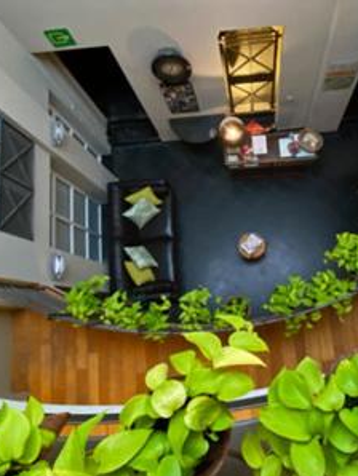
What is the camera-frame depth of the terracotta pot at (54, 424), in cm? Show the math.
Opposite edges: (67, 413), (55, 435)
Physical size across the line of sight ≈ 5.1 cm
Size in pixels = √((67 − 55)² + (435 − 413)²) = 25 px
Focal length ≈ 370 px
Distance = focal length × physical size / size in pixels = 370 × 5.1 / 25 = 75.5 cm
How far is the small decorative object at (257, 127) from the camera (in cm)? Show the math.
Opposite edges: (244, 127), (270, 127)
Physical size across the line of sight ≈ 31.9 cm
Size in pixels = 270 − 244 = 26 px
Distance = focal length × physical size / size in pixels = 370 × 31.9 / 26 = 454.0 cm
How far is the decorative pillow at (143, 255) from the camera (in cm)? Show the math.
Opposite edges: (123, 248), (157, 267)
Physical size across the line of sight ≈ 45.0 cm
Size in pixels = √((157 − 123)² + (267 − 248)²) = 39 px
Distance = focal length × physical size / size in pixels = 370 × 45.0 / 39 = 426.9 cm
